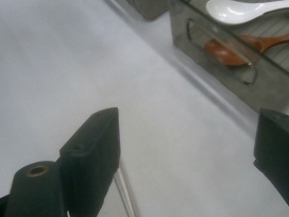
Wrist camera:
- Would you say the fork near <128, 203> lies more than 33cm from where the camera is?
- No
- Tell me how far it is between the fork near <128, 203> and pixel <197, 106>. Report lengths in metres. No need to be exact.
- I'd say 0.11m.
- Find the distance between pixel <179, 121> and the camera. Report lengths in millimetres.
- Estimated at 233mm.
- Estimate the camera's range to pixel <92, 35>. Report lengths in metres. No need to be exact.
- It's roughly 0.31m from the lens.
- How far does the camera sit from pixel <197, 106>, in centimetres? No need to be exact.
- Pixel <197, 106> sits about 24cm away.
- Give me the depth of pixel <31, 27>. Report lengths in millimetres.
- I'd say 338mm.
